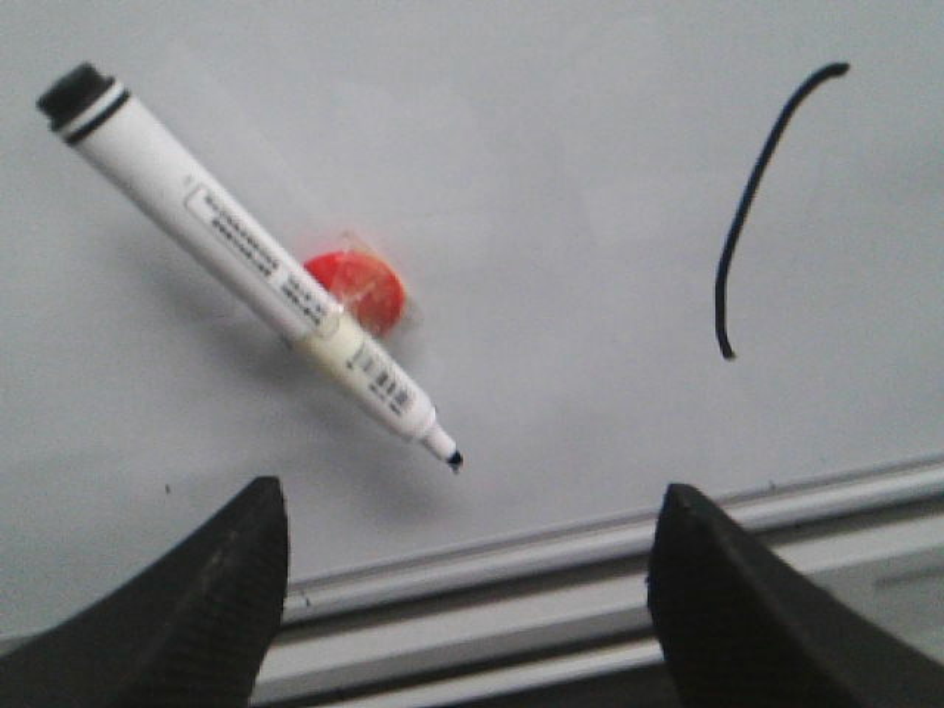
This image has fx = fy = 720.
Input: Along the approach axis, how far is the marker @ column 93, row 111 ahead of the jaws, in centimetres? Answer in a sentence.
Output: Along the gripper's pointing direction, the marker @ column 93, row 111 lies ahead of the fingertips by 4.0 cm.
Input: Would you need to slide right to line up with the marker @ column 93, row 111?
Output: No
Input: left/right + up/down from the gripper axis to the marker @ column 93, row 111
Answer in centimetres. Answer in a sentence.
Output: Aligning the claw with the marker @ column 93, row 111 in the gripper's frame takes 6.7 cm to the left and 6.1 cm up.
